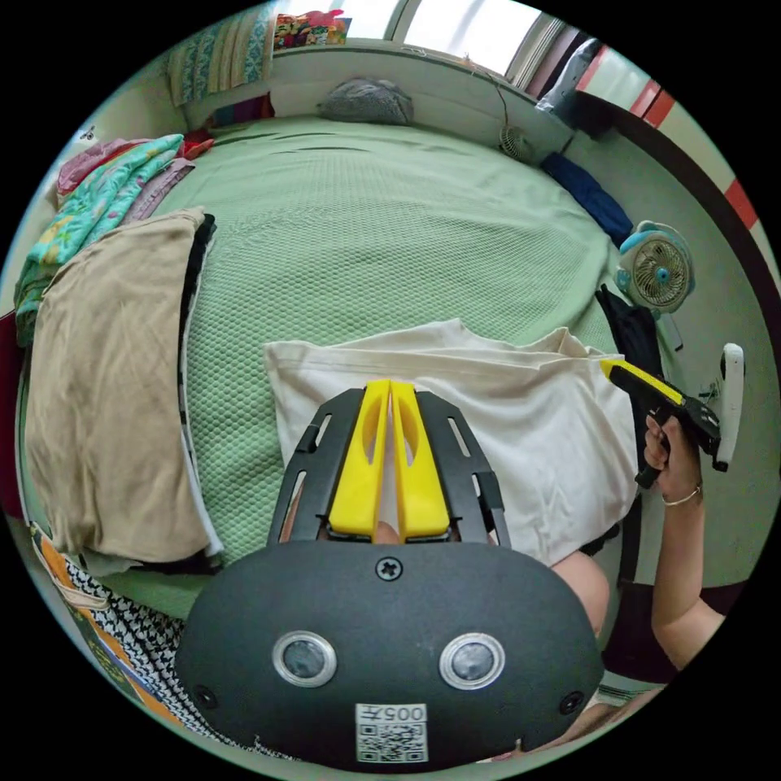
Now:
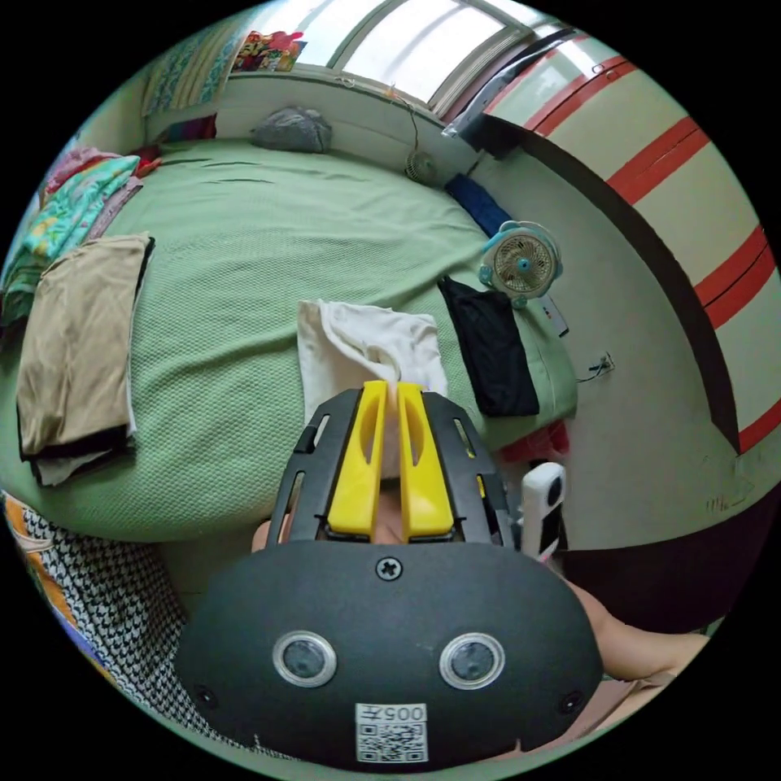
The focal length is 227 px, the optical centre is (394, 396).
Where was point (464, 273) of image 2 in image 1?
[607, 279]
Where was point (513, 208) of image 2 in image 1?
[622, 197]
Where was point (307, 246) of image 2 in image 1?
[450, 230]
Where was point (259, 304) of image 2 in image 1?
[411, 323]
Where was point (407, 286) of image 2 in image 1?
[580, 300]
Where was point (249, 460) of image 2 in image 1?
hidden
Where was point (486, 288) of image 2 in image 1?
[627, 299]
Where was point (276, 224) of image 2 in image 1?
[396, 197]
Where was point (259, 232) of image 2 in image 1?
[378, 206]
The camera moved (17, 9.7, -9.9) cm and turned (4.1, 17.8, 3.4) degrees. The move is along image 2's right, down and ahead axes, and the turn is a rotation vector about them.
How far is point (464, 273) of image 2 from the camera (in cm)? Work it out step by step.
Same point in image 1: (607, 279)
Lens distortion: too large to triangulate
Estimated depth ≈ 67.2 cm
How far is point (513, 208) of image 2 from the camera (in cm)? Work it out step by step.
Same point in image 1: (622, 197)
Lens distortion: too large to triangulate
Estimated depth ≈ 100.4 cm
